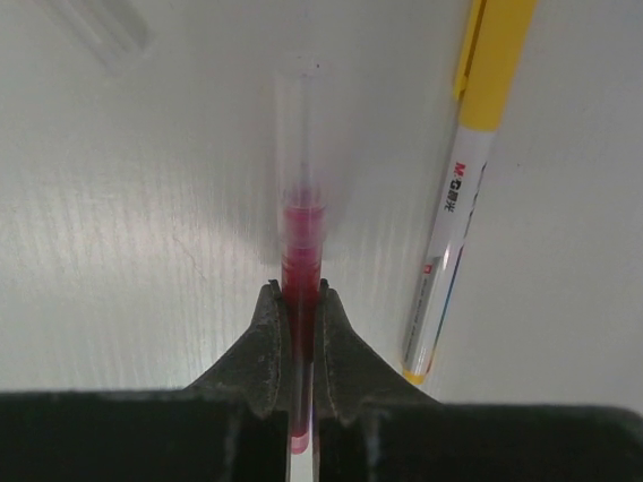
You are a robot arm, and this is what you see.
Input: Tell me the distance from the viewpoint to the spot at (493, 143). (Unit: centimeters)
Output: around 14.9 centimeters
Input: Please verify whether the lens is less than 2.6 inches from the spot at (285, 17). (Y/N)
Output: N
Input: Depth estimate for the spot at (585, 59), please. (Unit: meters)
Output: around 0.139 meters
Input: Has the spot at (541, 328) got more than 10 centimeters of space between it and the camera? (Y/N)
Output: Y
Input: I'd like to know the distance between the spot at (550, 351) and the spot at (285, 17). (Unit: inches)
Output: around 6.4 inches
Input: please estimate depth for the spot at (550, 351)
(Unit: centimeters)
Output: around 20.0 centimeters
